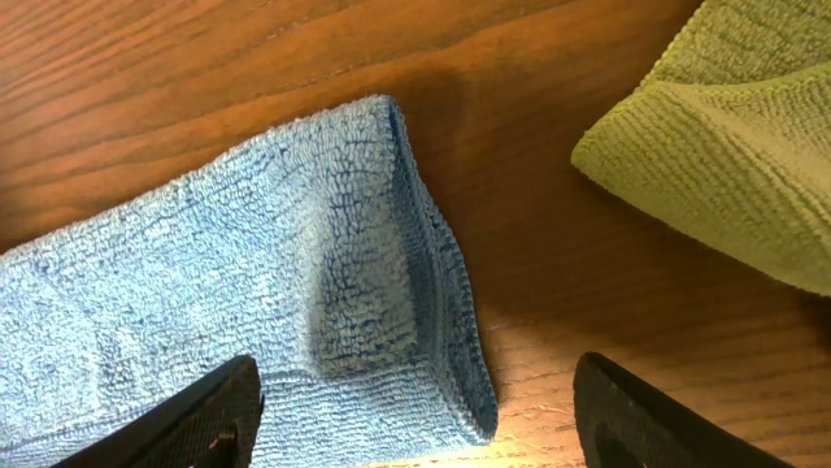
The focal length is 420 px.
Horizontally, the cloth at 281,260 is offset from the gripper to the left.
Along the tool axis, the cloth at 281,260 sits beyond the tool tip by 44 millimetres.
